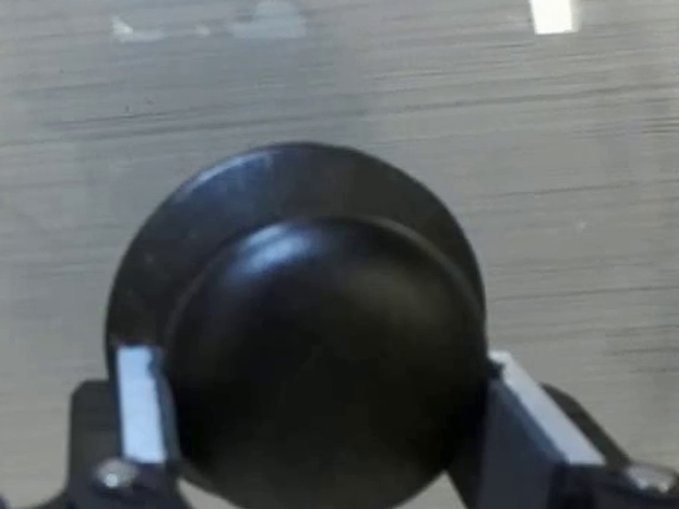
<question>Estimate depth: point (x=477, y=233). Use metres.</question>
<answer>0.302 meters.</answer>
<question>What's the distance to the black knob @ (x=329, y=357) from the camera position, in metres?</question>
<answer>Roughly 0.156 meters.</answer>
<question>Between point (x=67, y=304) and point (x=456, y=235), which is at greater depth?</question>
<answer>Point (x=67, y=304), I'd say.</answer>
<question>Need depth of point (x=656, y=216) from the camera. Use metres.</question>
<answer>Close to 0.308 meters.</answer>
<question>What's the z-distance of point (x=514, y=171) from the camera, in metres?</question>
<answer>It's about 0.299 meters away.</answer>
<question>How far does point (x=471, y=70) lie from the point of view of this shot, in metres?</question>
<answer>0.292 meters, roughly.</answer>
